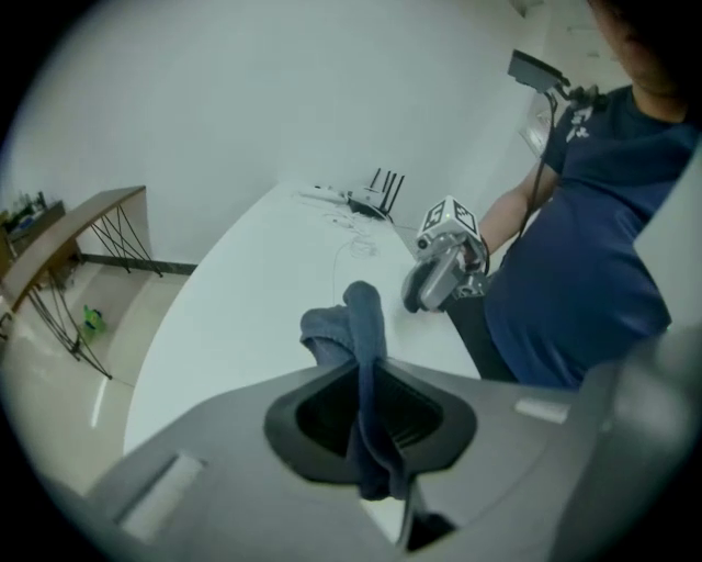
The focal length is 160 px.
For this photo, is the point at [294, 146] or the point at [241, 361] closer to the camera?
point at [241, 361]

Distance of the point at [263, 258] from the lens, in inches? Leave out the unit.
14.0

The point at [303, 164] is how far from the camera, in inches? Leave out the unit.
29.4

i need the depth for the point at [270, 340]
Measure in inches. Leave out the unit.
9.1

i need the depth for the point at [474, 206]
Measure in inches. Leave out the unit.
43.4

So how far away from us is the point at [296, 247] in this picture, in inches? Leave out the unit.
16.6

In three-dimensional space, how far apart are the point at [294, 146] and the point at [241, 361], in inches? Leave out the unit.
37.0

